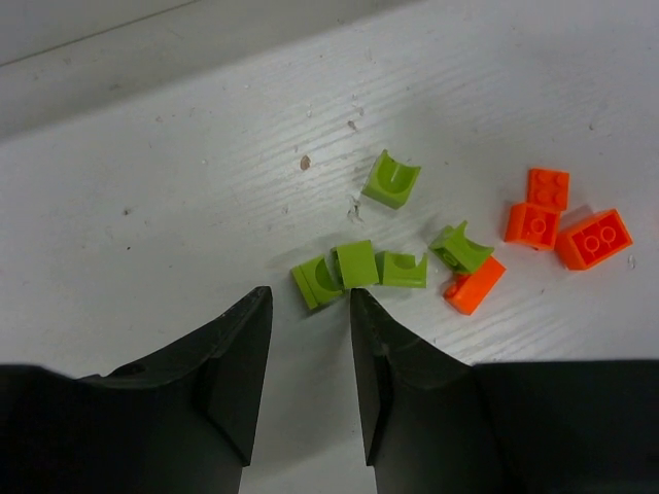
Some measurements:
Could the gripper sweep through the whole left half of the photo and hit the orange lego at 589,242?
no
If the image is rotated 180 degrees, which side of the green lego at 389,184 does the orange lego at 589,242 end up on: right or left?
left
